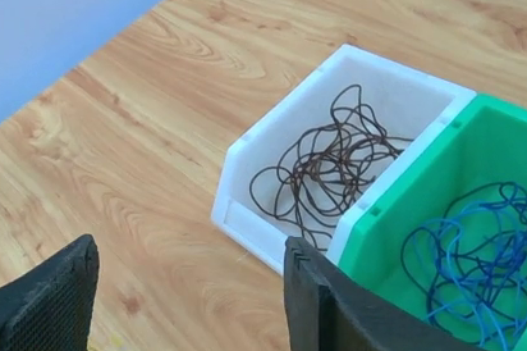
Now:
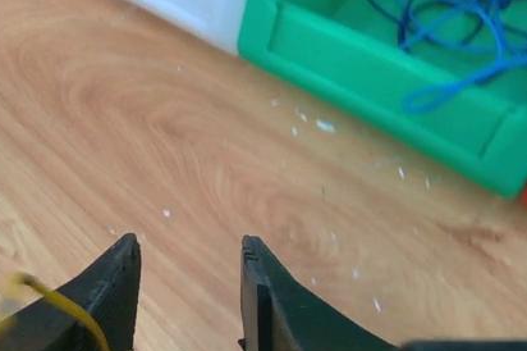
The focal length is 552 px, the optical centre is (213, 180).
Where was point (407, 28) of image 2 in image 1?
[432, 299]
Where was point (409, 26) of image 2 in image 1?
[434, 297]
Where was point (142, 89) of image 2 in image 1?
[256, 311]
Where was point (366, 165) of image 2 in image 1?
out of view
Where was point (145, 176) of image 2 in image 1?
out of view
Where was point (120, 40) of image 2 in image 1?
[242, 272]
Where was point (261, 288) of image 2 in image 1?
on the gripper
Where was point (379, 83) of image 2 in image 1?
hidden
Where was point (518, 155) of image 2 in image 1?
out of view
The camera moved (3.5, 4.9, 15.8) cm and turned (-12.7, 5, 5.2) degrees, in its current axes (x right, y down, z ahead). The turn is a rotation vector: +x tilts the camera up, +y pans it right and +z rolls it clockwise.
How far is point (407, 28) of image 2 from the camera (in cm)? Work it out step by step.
Match in image 1: (432, 299)
Lens distortion: small
Corrected for the turn = (432, 299) rotated by (12.7, -5, -5.2) degrees = (378, 156)
Parallax in y = 156 - 28 = 128 px
Pixels from centre = 156 - 180 = -24 px
Depth = (focal length * move down - pixels from centre * move ahead) / parallax = (552 * 4.9 - (-24) * 15.8) / 128 = (2704.8 - (-379.2)) / 128 = 3084 / 128 = 24.1 cm
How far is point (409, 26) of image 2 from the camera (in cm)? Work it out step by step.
Match in image 1: (434, 297)
Lens distortion: small
Corrected for the turn = (434, 297) rotated by (12.7, -5, -5.2) degrees = (380, 154)
Parallax in y = 154 - 26 = 128 px
Pixels from centre = 154 - 180 = -26 px
Depth = (focal length * move down - pixels from centre * move ahead) / parallax = (552 * 4.9 - (-26) * 15.8) / 128 = (2704.8 - (-410.8)) / 128 = 3115.6 / 128 = 24.3 cm
